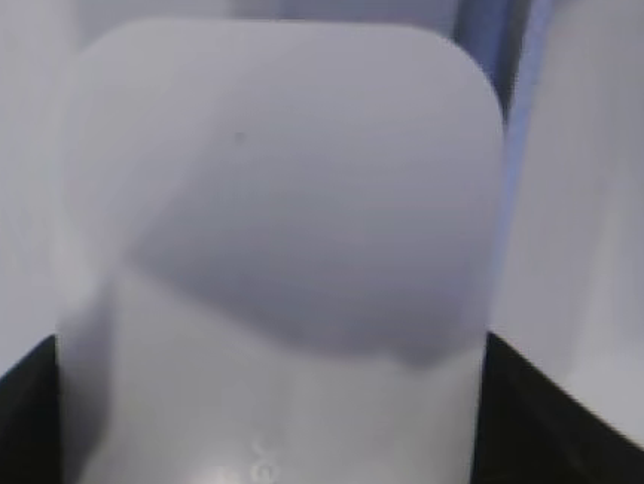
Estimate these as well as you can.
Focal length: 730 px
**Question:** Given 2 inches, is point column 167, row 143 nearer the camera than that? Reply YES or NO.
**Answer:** NO.

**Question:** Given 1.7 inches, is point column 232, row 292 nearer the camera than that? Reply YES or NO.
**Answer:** NO.

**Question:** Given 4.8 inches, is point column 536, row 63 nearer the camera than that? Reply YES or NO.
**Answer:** NO.

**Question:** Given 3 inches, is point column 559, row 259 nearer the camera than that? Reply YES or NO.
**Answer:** NO.

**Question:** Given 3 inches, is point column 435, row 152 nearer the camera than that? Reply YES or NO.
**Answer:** NO.

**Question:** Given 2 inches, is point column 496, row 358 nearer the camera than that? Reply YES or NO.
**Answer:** NO.

